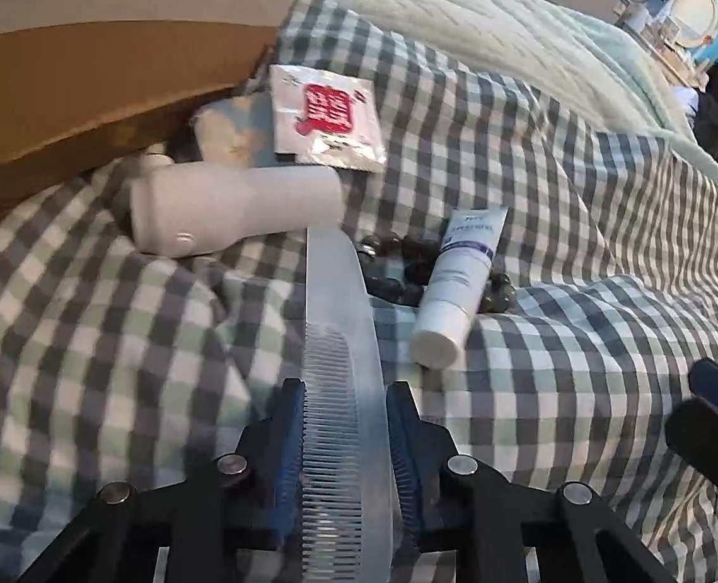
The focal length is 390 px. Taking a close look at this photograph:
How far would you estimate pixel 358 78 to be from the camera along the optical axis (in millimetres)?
206

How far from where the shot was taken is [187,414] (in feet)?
0.362

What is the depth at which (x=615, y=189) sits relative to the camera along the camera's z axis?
0.243 m

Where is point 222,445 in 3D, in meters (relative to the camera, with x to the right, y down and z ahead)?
(-0.043, 0.049, 0.110)

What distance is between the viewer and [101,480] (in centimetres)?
9.6

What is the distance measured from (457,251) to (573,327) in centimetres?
7.0

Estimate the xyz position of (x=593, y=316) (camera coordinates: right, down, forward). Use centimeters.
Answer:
(11.9, 1.3, 17.1)

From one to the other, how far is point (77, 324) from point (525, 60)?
0.361 m

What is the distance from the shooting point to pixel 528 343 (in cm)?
15.2

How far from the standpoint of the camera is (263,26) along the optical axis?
0.510 ft

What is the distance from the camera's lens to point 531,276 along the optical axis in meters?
0.227

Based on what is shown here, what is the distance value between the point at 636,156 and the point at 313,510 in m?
0.326

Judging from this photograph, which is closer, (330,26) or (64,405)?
(64,405)

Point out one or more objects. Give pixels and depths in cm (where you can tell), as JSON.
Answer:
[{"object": "white tube", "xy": [456, 282], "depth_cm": 15.4}, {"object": "checked blanket", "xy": [43, 342], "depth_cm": 10.0}, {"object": "see-through comb", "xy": [340, 367]}, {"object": "white bottle", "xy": [232, 206], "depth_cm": 15.2}, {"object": "brown cardboard box", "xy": [43, 32]}]

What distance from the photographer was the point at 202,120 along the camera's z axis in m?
0.176

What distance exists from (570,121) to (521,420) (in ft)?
0.812

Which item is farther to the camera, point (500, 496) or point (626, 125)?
point (626, 125)

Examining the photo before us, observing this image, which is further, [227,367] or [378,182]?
[378,182]
